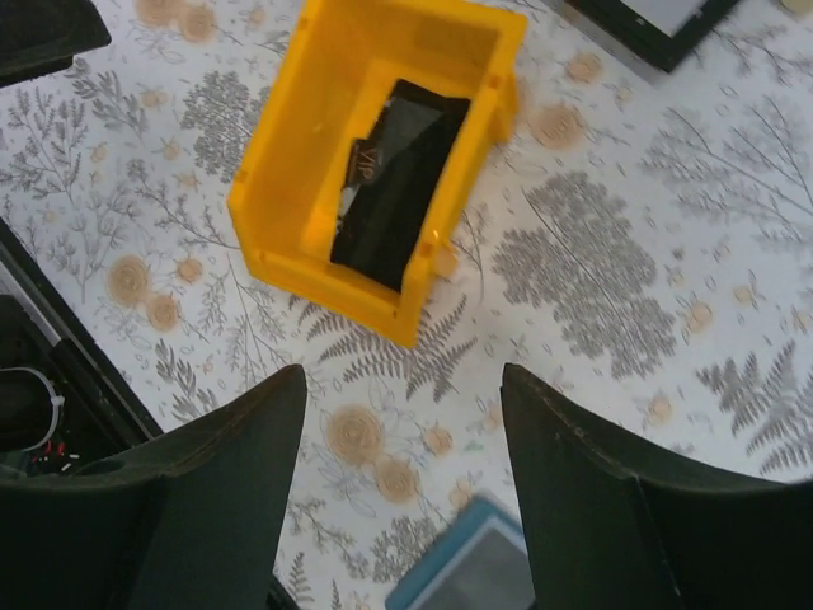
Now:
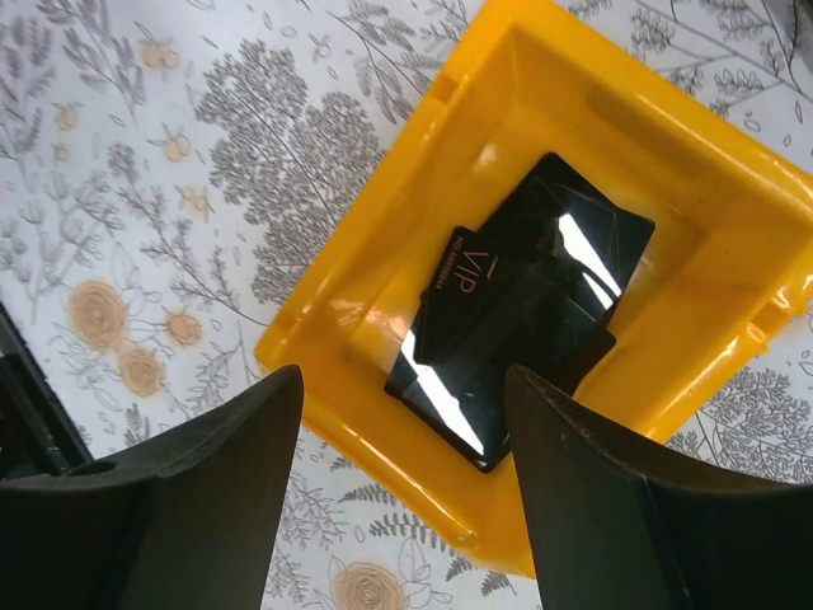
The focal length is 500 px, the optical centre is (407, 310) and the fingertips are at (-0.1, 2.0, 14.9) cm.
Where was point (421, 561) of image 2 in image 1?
[385, 391]
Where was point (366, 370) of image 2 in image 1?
[317, 253]
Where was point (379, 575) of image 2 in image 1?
[357, 413]
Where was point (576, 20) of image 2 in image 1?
out of view
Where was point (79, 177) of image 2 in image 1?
[108, 189]
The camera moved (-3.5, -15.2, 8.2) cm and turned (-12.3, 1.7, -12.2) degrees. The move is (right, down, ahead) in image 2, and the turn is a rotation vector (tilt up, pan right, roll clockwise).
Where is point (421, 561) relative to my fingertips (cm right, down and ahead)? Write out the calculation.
Same point in image 1: (385, 391)
Lens distortion: small
Without the rotation = (385, 391) rotated by (12.3, -1.7, 12.2) degrees = (365, 276)
Parallax in y = 276 − 561 = -285 px
Pixels from centre = 276 − 310 = -34 px
Depth = (focal length × move down − pixels from centre × move ahead) ÷ parallax = (500 × (-15.2) − (-34) × 8.2) ÷ (-285) = (-7600 − (-278.8)) ÷ (-285) = -7321.2 ÷ (-285) = 25.7 cm
Right of the camera ≈ 0.7 cm
Down from the camera ≈ 13.1 cm
Offset = (right, down, depth) − fingertips = (0.7, 13.1, 25.7) − (-0.1, 2.0, 14.9) = (0.8, 11.1, 10.8) cm
Is that point where the fingertips would close? no
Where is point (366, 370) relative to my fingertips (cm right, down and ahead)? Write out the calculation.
Same point in image 1: (317, 253)
Lens distortion: small
Without the rotation = (317, 253) rotated by (12.3, -1.7, 12.2) degrees = (323, 119)
Parallax in y = 119 − 370 = -251 px
Pixels from centre = 119 − 310 = -191 px
Depth = (focal length × move down − pixels from centre × move ahead) ÷ parallax = (500 × (-15.2) − (-191) × 8.2) ÷ (-251) = (-7600 − (-1566.2)) ÷ (-251) = -6033.8 ÷ (-251) = 24.0 cm
Right of the camera = (x − centre x) × depth ÷ focal length = (366 − 407) × 24.0 ÷ 500 = -2.0 cm
Down from the camera = (y − centre y) × depth ÷ focal length = (370 − 310) × 24.0 ÷ 500 = 2.9 cm
Offset = (right, down, depth) − fingertips = (-2.0, 2.9, 24.0) − (-0.1, 2.0, 14.9) = (-1.9, 0.9, 9.1) cm
Is that point where the fingertips would close? no
